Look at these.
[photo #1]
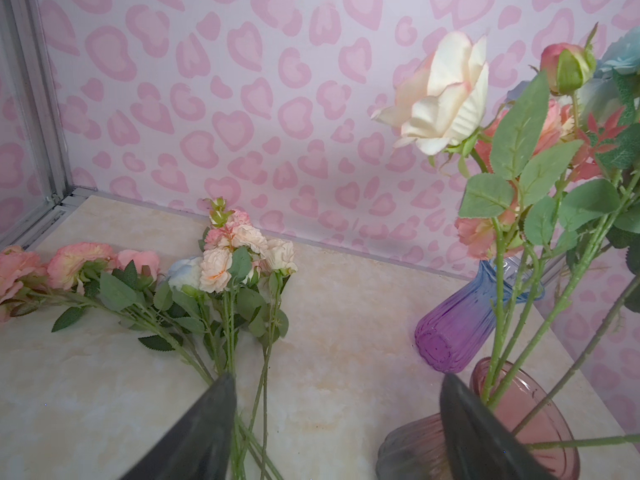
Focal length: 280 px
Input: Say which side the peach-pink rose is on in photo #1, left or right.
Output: left
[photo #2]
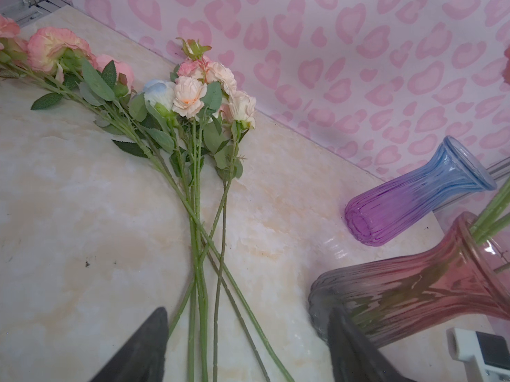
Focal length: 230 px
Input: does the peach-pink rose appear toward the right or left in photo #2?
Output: left
